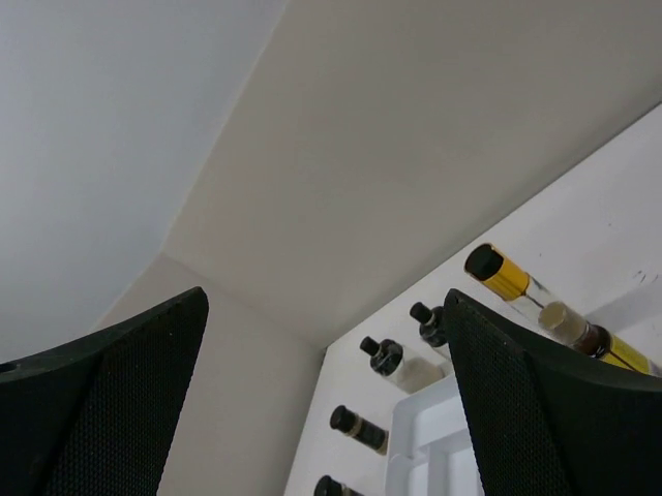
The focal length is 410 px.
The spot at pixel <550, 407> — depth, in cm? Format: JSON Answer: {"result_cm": 7.3}
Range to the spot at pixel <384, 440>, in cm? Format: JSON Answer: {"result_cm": 66.9}
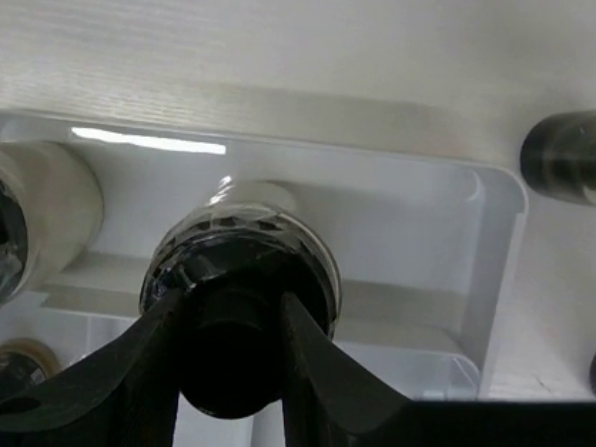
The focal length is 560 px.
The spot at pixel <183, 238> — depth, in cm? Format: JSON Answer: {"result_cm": 16.4}
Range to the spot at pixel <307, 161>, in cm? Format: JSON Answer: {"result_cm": 27.8}
